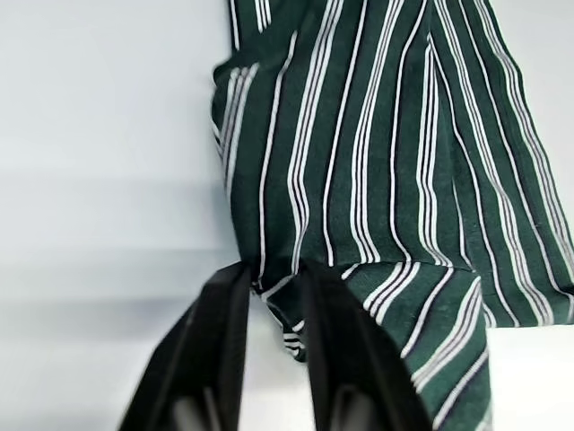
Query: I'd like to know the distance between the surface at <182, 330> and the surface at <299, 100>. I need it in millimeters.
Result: 113 mm
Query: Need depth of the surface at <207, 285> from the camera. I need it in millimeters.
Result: 76 mm
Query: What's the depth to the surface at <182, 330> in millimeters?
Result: 65 mm
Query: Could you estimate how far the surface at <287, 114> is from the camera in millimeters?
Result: 126 mm
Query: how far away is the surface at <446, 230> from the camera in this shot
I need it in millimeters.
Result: 146 mm
